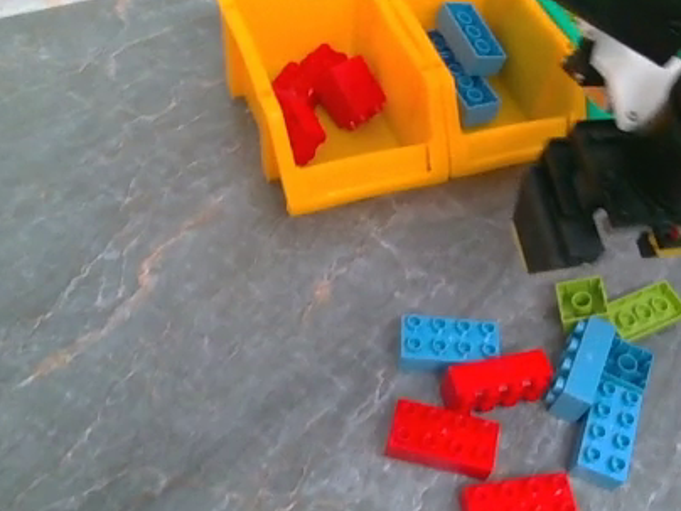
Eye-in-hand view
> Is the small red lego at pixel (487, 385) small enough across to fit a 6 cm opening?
Yes.
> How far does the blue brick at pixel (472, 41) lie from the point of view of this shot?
53.4 cm.
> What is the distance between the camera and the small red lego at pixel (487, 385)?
39.9 cm.
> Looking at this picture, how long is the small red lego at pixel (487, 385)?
7.1 cm.
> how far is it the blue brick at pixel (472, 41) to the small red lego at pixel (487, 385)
30.3 cm.
